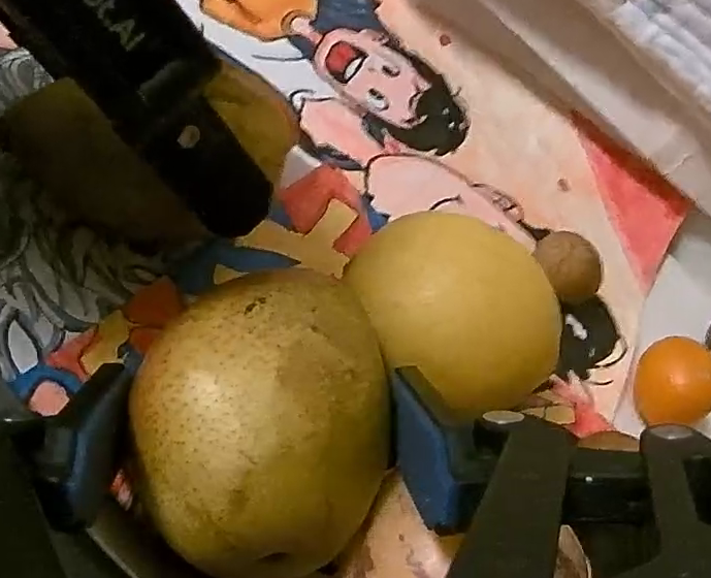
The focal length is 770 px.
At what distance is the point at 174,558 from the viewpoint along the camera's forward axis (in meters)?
0.132

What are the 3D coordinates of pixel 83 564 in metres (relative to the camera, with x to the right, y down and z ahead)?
(-0.044, 0.048, 0.119)

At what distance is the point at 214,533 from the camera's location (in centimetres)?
11.4

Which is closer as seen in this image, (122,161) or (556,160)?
(122,161)

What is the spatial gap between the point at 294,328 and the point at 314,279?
0.056 feet

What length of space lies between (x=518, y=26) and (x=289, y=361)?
0.892 ft

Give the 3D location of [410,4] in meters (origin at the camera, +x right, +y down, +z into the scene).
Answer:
(0.030, -0.146, 0.380)

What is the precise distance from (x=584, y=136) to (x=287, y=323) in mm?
284

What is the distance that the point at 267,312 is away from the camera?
5.01 inches

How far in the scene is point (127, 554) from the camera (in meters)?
0.126

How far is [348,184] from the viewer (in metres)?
0.265

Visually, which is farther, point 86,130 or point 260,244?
point 260,244

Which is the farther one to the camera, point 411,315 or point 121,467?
point 411,315

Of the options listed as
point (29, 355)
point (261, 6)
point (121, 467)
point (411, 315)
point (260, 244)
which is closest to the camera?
point (121, 467)

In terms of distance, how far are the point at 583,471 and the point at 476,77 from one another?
12.09 inches

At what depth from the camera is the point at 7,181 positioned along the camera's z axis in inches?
7.49

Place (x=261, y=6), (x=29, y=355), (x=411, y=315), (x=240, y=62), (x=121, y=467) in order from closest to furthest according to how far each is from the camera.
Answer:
1. (x=121, y=467)
2. (x=29, y=355)
3. (x=411, y=315)
4. (x=240, y=62)
5. (x=261, y=6)

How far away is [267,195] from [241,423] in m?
0.063

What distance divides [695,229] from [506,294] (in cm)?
22.3

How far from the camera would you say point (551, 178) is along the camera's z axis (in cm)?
35.3

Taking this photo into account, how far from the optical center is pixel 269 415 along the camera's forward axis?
0.381ft

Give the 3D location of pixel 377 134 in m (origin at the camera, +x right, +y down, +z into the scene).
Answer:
(0.009, -0.061, 0.305)

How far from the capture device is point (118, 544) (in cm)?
12.6
